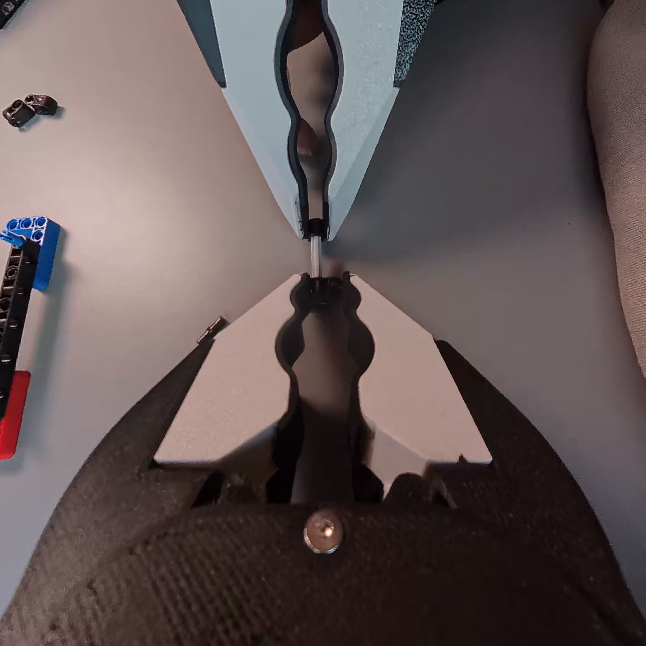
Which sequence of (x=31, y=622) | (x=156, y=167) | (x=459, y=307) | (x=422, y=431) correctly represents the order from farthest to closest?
(x=156, y=167) > (x=459, y=307) > (x=422, y=431) > (x=31, y=622)

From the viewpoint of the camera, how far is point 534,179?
15.8cm

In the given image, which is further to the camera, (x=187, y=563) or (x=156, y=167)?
(x=156, y=167)

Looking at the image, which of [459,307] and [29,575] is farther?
[459,307]

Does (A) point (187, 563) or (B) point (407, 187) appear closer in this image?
(A) point (187, 563)

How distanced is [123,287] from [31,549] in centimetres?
11.7

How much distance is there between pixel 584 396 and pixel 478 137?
133 mm

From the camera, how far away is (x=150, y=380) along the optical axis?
155 millimetres

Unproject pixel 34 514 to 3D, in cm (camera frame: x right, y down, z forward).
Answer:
(-12.3, 8.1, 14.7)

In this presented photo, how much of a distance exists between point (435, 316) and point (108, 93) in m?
0.237

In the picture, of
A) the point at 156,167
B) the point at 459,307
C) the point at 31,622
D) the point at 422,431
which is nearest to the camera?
the point at 31,622

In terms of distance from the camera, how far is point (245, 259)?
0.165 meters

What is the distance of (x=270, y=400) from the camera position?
0.254 feet

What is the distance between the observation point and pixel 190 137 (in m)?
0.186

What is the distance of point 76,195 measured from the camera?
184 mm

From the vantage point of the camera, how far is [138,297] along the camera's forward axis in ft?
0.544

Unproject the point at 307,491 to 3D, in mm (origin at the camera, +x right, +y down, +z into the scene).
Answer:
(-6, 68, 138)

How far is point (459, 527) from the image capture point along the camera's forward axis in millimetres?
52

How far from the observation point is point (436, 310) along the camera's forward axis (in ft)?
0.488

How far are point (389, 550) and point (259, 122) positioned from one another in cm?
13.2

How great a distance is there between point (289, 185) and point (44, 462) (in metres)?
0.163

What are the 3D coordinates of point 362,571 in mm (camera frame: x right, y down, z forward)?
(6, 34, 48)

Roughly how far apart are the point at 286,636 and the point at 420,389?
0.170ft
